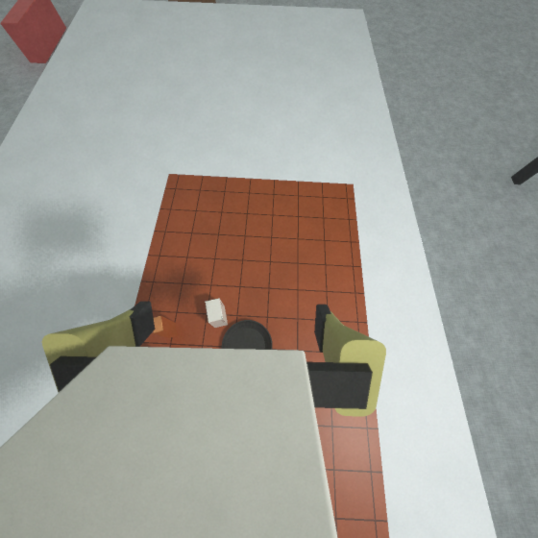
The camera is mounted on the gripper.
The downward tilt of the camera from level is 68°.
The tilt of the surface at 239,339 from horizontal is 0°.
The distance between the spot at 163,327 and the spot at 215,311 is 7.1 centimetres.
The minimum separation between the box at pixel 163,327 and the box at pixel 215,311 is 5.8 centimetres.
